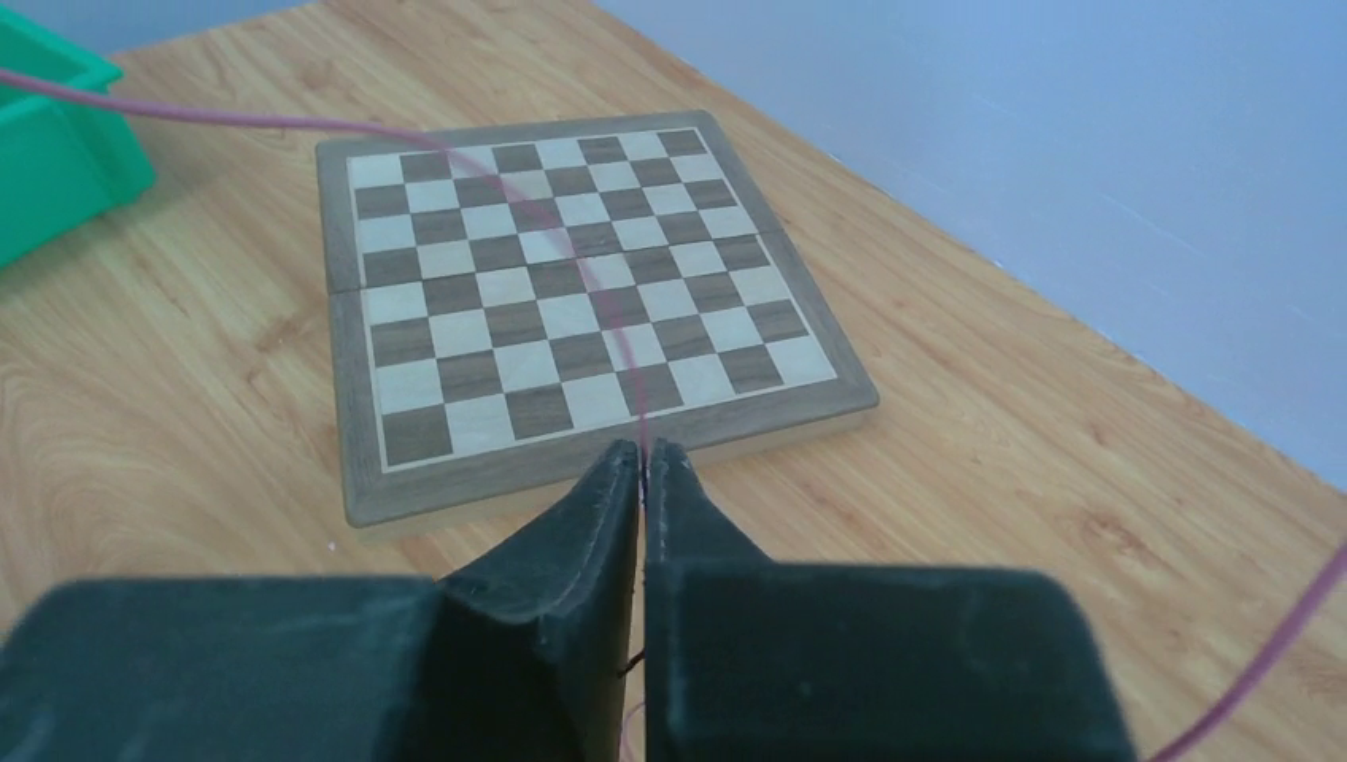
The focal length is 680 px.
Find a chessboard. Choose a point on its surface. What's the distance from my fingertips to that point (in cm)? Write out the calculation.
Where the fingertips would meet: pixel (639, 459), depth ≈ 14.9 cm
Chessboard: pixel (596, 229), depth ≈ 44.1 cm
Ahead = object depth - fingertip depth = 44.1 - 14.9 = 29.2 cm
Right of the fingertips ≈ -3.9 cm
Down from the fingertips ≈ -11.3 cm
Total distance = sqrt(ahead^2 + right^2 + down^2) = sqrt(29.2^2 + (-3.9)^2 + (-11.3)^2) = 31.6 cm
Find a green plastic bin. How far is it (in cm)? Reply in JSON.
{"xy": [77, 170], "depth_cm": 39.4}
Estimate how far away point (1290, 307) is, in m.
0.401
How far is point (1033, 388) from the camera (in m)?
0.447
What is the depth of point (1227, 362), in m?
0.440
